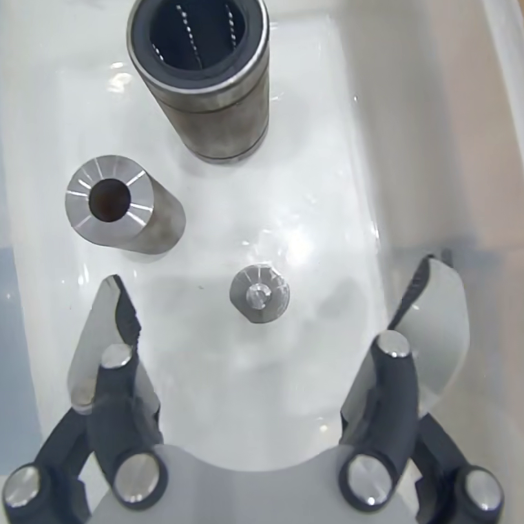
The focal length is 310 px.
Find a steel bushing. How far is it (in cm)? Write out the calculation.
Position in the image: (123, 206)
Endpoints: (92, 243), (152, 178)
Size in the image = √((152 − 92)² + (243 − 178)²) = 88 px
True size ≈ 3.6 cm
Depth = focal length × true size ÷ size in the image = 310 × 3.6 ÷ 88 = 12.7 cm
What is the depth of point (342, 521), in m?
0.05
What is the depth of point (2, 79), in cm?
17.7
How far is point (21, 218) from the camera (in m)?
0.17
